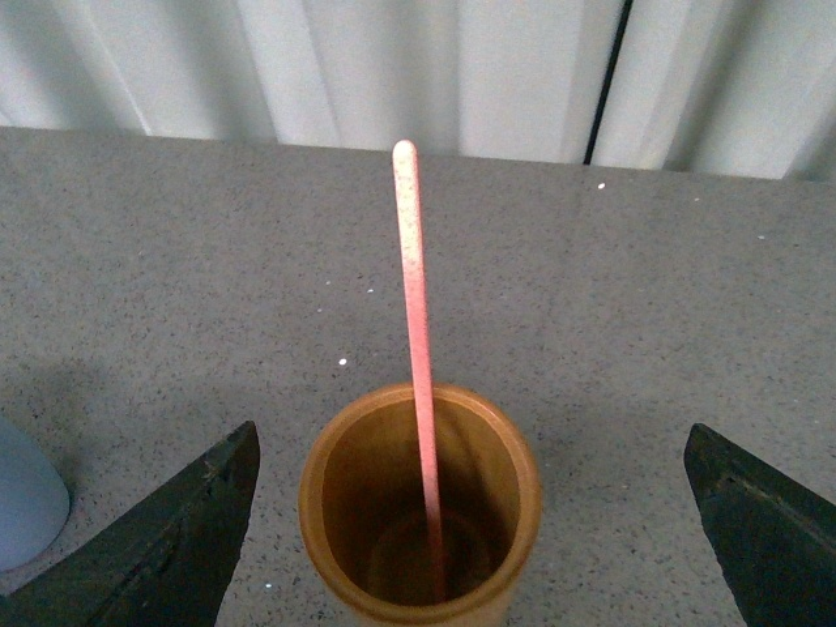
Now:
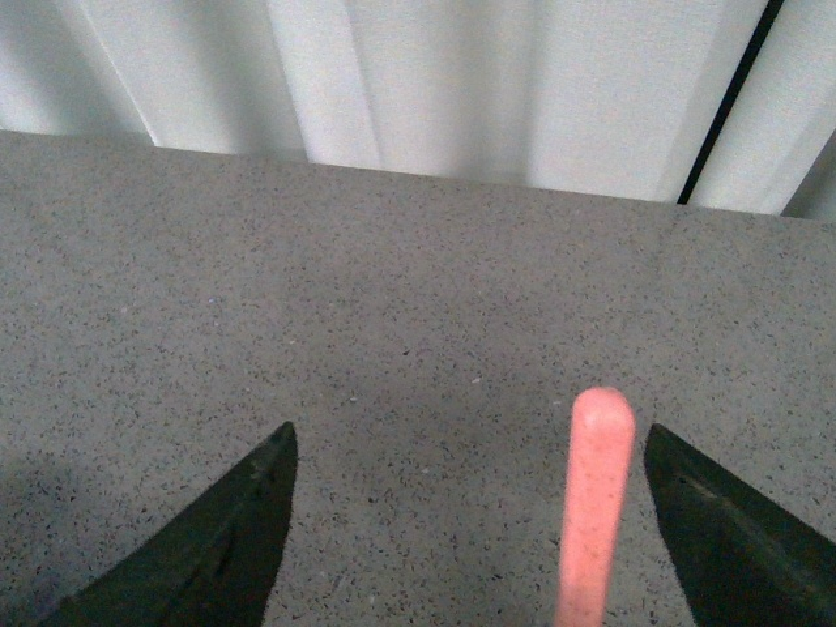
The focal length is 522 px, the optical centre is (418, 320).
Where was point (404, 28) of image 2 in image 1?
[350, 23]
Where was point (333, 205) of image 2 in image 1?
[300, 171]
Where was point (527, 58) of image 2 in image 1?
[449, 45]
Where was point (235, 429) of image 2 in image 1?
[224, 332]
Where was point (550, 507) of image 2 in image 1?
[467, 370]
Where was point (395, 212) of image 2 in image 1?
[350, 174]
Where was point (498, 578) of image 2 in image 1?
hidden
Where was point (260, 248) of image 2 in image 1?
[240, 205]
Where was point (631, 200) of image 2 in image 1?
[542, 158]
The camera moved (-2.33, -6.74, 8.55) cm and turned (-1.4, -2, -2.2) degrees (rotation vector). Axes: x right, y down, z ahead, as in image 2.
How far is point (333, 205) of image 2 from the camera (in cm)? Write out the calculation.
Match in image 1: (300, 171)
Lens distortion: small
Corrected for the turn = (300, 171) rotated by (1.4, 2, 2.2) degrees = (324, 154)
Shift in y = 154 - 205 = -51 px
Pixels from centre = 154 - 320 = -166 px
Depth = (focal length * move down - pixels from centre * move ahead) / shift = (522 * (-6.74) - (-166) * 8.55) / (-51) = (-3518.28 - (-1419.3)) / (-51) = -2098.98 / (-51) = 41.2 cm
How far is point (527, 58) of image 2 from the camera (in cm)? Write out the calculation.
Match in image 1: (449, 45)
Lens distortion: small
Corrected for the turn = (449, 45) rotated by (1.4, 2, 2.2) degrees = (479, 29)
Shift in x = 479 - 527 = -48 px
Pixels from centre = 479 - 418 = 61 px
Depth = (focal length * move right - pixels from centre * move ahead) / shift = (522 * (-2.33) - 61 * 8.55) / (-48) = (-1216.26 - 521.55) / (-48) = -1737.81 / (-48) = 36.2 cm
